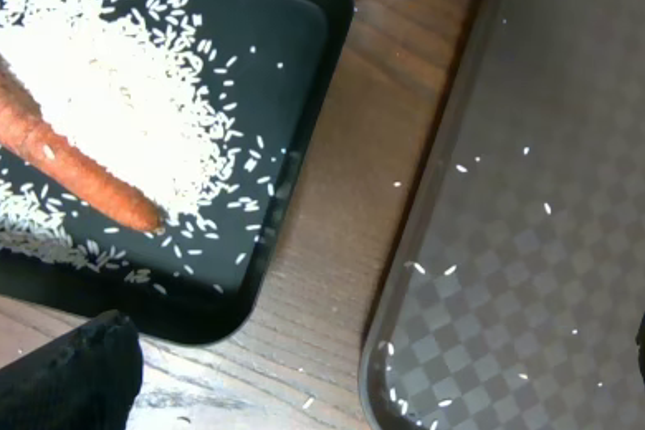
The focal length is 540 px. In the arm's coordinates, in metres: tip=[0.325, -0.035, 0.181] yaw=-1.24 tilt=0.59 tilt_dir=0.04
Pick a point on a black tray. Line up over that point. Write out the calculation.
Black tray: at (288, 15)
Spot straight below the gripper: (313, 249)
Gap right in the image ≈ -0.017 m
Gap up in the image ≈ 0.123 m
Image right, in the arm's axes = (cos(yaw), sin(yaw)) = (cos(-1.24), sin(-1.24)) = (0.325, -0.946)
Image up, in the arm's axes = (-sin(yaw), cos(yaw)) = (0.946, 0.325)
Move = gap right × image right + gap up × image up = -0.017 × (0.325, -0.946) + 0.123 × (0.946, 0.325) = (0.111, 0.056) m
New position = tip + move = (0.325, -0.035) + (0.111, 0.056) = (0.436, 0.021) m
Distance to move = √(0.111² + 0.056²) = 0.124 m
Lined up to begin with (within 0.02 m)? 0.124 ≥ 0.02, so no
